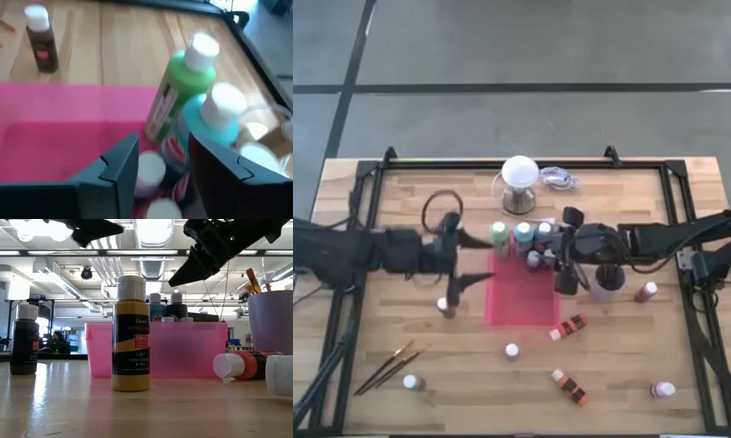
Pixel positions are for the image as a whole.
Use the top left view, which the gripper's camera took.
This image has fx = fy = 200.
I need the actual distance from the teal bottle at (208,130) to the green bottle at (178,98), not the on-screen one. (Unit: mm)
58 mm

I need the actual distance from pixel (153,162) to pixel (221,166), not the on-screen one. (Unit: mm)
106 mm

I need the actual distance from pixel (167,91) to pixel (45,48), not the on-screen one. (Unit: mm)
203 mm

I need the actual distance from pixel (37,115) to pixel (291,30), not the on-screen one. (Unit: mm)
3407 mm

What's the distance to the teal bottle at (208,130) from the camera position (mm)?
151 mm

